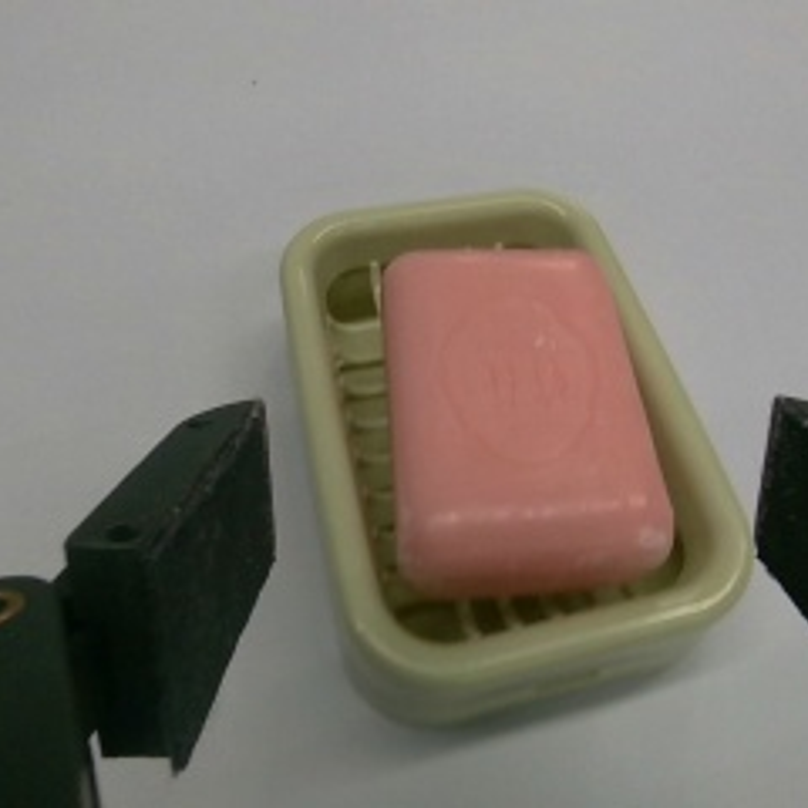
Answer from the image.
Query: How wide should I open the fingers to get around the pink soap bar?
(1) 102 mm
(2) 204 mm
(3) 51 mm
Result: (3) 51 mm
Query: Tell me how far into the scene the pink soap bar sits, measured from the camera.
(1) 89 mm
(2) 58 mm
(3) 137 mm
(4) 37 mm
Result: (3) 137 mm
